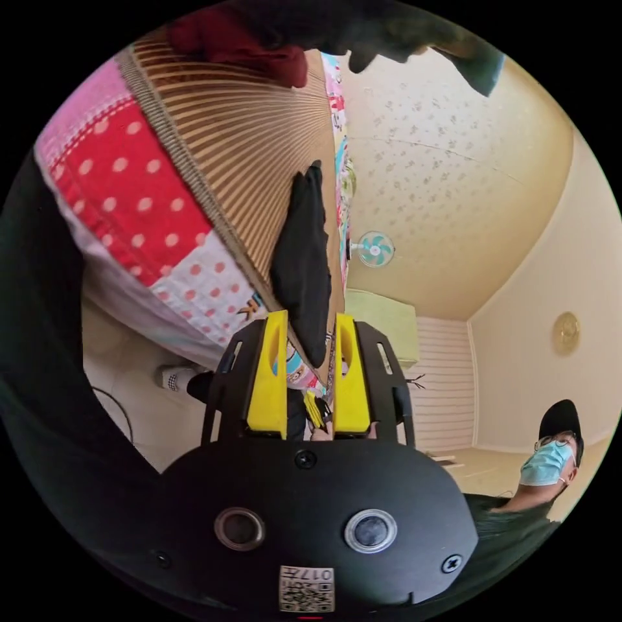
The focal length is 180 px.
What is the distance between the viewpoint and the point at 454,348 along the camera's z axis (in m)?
2.556

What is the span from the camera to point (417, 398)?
2276 mm

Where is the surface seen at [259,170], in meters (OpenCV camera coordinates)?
(-0.059, -0.158, 0.154)

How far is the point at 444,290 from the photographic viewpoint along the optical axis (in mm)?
2295

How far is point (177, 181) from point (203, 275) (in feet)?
0.240

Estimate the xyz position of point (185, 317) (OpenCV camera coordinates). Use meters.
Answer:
(-0.111, 0.000, 0.135)

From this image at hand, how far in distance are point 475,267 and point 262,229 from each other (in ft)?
9.088

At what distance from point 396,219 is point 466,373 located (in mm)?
2668

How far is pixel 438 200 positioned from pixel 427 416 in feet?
8.988

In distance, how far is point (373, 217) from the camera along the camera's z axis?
1.659 m

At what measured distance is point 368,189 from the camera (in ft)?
4.612

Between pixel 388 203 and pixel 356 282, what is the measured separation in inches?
48.83

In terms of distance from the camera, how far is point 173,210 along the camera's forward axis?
0.272 feet

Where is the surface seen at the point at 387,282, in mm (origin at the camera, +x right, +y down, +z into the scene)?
(1032, -490, 2433)

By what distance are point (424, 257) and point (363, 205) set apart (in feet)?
3.302

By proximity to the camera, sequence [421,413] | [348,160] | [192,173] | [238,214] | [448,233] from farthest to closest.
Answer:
1. [421,413]
2. [448,233]
3. [348,160]
4. [238,214]
5. [192,173]

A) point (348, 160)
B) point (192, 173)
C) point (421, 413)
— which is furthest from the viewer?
point (421, 413)

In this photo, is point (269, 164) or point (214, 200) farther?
point (269, 164)

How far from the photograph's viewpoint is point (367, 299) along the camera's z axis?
2.645 meters

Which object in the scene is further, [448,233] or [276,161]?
[448,233]

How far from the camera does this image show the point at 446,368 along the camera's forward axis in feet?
7.946

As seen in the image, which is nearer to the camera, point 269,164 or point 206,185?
point 206,185

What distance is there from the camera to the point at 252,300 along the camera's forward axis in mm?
186
